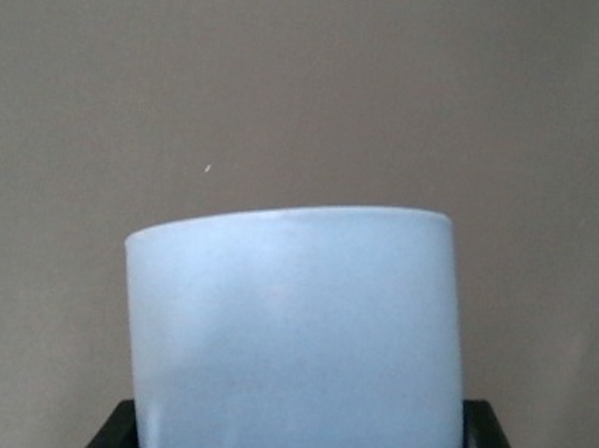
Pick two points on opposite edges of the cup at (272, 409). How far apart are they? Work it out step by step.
Actual size ≈ 6.6 cm
Edges: (138, 417), (460, 399)
Size in the image = √((460 − 138)² + (417 − 399)²) = 323 px
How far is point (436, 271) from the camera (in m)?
0.13
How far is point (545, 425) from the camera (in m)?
0.56
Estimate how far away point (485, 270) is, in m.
0.53
